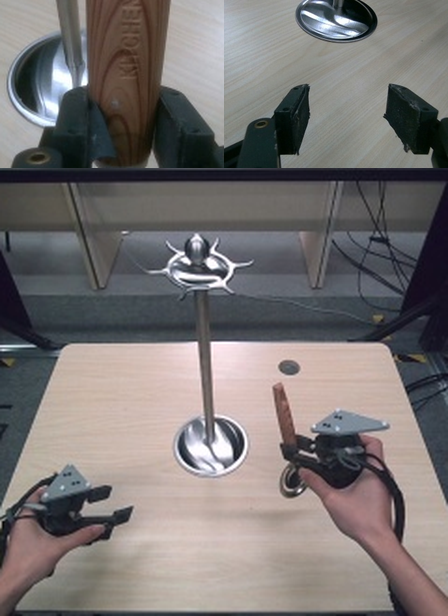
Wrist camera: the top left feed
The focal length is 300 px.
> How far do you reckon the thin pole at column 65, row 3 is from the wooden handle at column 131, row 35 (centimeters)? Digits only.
18
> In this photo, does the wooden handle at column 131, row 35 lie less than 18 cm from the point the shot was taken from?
yep
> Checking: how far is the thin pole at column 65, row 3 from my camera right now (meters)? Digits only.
0.25
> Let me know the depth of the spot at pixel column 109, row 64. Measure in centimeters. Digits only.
8
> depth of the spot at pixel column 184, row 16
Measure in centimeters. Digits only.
39
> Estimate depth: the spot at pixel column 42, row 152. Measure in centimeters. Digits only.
7
